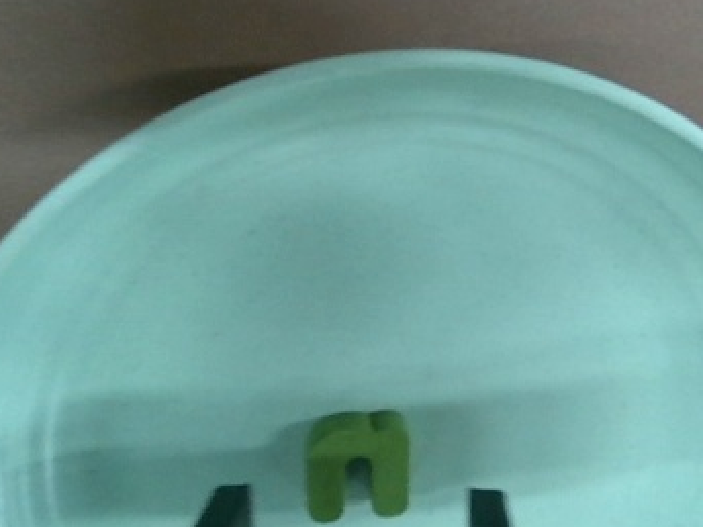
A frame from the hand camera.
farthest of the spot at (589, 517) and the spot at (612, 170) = spot at (589, 517)
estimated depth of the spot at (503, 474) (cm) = 18.5
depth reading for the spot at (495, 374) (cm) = 17.6
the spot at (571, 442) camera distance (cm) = 18.4
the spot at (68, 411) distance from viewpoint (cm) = 16.7
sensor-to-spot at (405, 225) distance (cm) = 16.2
